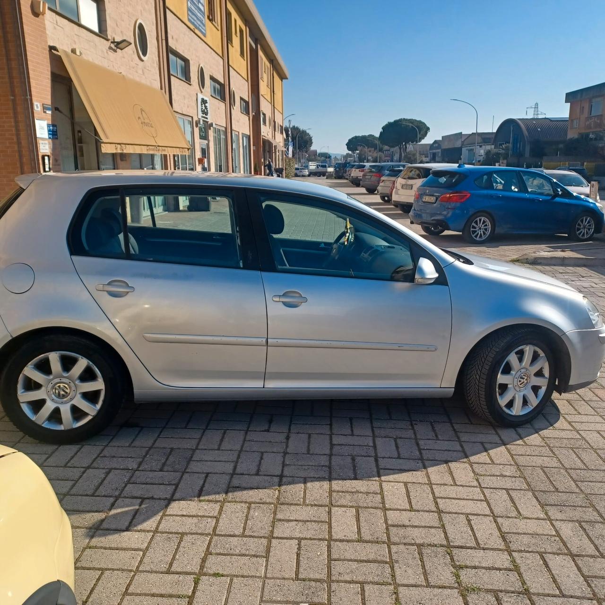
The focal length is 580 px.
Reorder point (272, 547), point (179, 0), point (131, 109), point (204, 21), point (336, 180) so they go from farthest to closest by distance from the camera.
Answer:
point (336, 180), point (204, 21), point (179, 0), point (131, 109), point (272, 547)

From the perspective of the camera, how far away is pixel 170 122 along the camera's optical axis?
1731cm

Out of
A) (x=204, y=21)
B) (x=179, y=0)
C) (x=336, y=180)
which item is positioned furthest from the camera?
(x=336, y=180)

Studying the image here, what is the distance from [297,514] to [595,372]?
2.40m

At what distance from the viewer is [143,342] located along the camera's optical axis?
3.58 metres

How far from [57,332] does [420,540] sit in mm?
2381

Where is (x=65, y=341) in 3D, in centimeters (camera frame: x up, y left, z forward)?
(-23, 143, 351)

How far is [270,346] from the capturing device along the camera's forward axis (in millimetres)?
3607

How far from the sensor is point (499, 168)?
13.1 m

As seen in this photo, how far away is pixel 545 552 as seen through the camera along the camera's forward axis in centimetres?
272

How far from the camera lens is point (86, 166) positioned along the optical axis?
1315 cm

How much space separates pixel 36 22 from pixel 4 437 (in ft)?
28.6

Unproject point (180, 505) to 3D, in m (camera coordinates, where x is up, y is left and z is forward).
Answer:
(-1.06, 0.64, 3.04)

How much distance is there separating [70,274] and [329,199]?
5.49 feet

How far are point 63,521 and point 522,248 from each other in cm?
1186

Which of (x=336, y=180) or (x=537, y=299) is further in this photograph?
(x=336, y=180)

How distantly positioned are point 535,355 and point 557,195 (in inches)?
419

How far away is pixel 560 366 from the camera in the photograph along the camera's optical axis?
4008 millimetres

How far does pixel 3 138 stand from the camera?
972 cm

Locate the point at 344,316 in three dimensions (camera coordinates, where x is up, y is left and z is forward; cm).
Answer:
(-9, -26, 362)

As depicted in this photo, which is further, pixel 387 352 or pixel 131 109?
pixel 131 109

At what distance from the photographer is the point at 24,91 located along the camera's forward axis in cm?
967

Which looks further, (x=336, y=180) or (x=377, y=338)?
(x=336, y=180)
